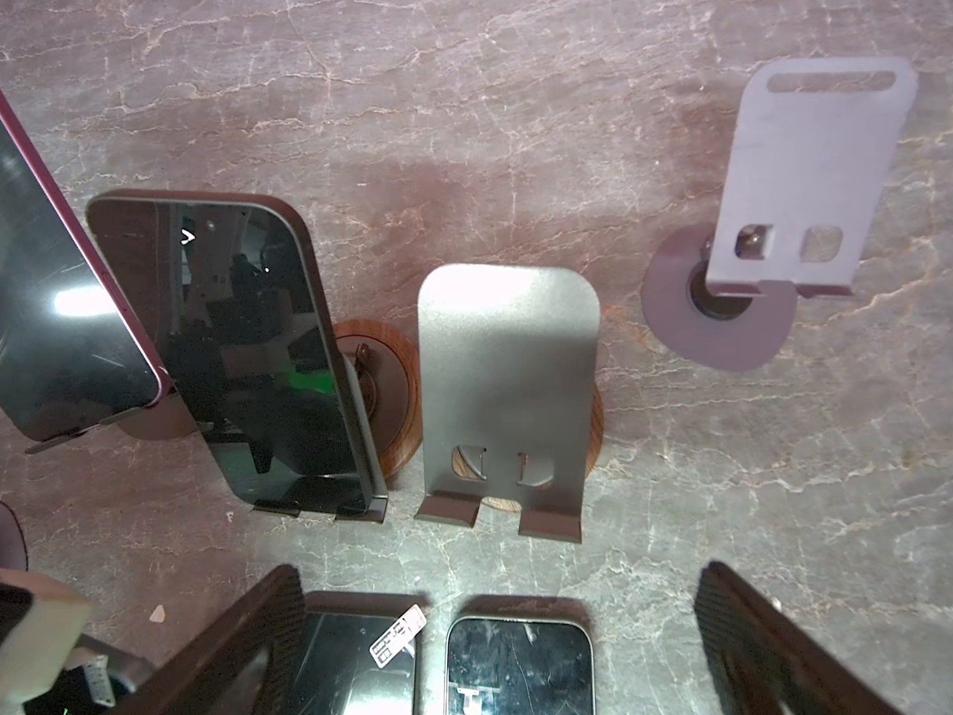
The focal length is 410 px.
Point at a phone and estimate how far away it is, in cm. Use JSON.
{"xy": [210, 257], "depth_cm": 13.3}
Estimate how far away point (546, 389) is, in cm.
15.7
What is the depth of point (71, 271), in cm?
18.2
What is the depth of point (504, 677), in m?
0.195
